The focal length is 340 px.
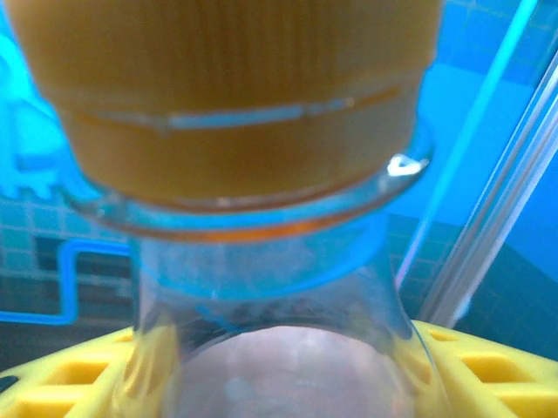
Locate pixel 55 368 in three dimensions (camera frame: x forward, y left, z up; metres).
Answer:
(0.065, 0.044, -0.030)

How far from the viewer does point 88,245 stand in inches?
17.38

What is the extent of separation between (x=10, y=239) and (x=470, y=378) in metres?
0.523

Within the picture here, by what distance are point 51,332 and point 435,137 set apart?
0.597 meters

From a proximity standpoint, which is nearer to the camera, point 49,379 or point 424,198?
point 49,379

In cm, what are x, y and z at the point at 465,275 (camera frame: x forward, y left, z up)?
(48.2, -26.3, -9.0)

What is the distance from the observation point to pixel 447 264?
0.502m

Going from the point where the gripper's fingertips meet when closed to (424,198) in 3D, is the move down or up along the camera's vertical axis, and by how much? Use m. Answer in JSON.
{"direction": "up", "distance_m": 0.053}

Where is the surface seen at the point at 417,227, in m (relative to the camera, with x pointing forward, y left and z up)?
(0.476, -0.191, -0.021)

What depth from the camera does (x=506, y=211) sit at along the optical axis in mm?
437

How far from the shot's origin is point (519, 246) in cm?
42.6

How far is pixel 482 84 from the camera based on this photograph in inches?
15.49

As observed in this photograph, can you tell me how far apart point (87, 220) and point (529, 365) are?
0.464 m

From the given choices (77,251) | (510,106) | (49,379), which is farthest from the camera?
(77,251)

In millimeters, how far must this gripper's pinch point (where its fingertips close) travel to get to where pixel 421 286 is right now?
491

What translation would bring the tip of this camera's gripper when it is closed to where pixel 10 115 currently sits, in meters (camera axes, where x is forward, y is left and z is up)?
(0.270, 0.291, 0.139)

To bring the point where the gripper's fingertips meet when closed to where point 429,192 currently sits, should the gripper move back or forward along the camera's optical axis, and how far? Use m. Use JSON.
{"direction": "forward", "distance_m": 0.359}

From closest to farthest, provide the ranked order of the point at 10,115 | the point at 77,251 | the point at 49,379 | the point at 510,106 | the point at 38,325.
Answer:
the point at 49,379 < the point at 10,115 < the point at 510,106 < the point at 77,251 < the point at 38,325

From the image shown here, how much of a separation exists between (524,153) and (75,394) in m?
0.501

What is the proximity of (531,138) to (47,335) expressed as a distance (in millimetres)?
709

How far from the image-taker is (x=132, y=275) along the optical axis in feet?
1.540

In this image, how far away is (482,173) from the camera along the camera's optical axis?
445mm

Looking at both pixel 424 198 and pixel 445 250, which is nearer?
pixel 424 198

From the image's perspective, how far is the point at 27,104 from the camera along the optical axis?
1.181ft

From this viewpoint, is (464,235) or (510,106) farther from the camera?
(464,235)

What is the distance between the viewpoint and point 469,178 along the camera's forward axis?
0.446 metres
